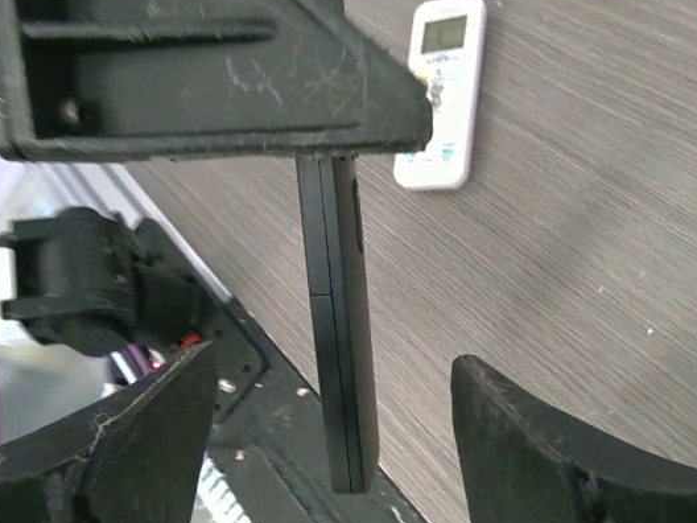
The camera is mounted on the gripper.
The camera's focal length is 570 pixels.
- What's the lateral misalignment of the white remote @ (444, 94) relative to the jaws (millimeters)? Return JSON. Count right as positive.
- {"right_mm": 68}
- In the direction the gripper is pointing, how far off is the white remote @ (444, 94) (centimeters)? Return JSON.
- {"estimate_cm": 25.8}
